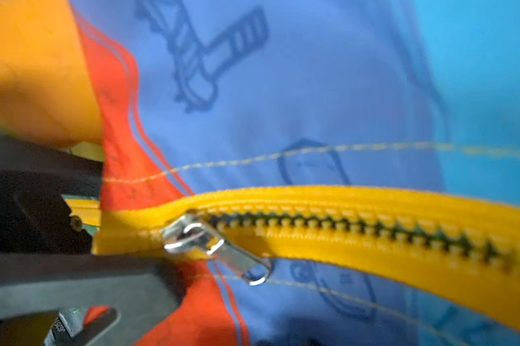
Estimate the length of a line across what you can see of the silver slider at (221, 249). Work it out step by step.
Real size ~ 3.2 cm
Endpoints: (165, 228), (271, 268)
Size in the image = sqrt((271 - 165)**2 + (268 - 228)**2) = 113 px
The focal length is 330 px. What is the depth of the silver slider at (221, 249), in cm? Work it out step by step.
Depth = focal length * real size / size in the image = 330 * 3.2 / 113 = 9.3 cm
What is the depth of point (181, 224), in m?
0.092
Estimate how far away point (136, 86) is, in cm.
8.6
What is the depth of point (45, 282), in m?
0.081
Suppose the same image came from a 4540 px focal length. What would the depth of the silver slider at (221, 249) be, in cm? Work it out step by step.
Depth = focal length * real size / size in the image = 4540 * 3.2 / 113 = 128.6 cm
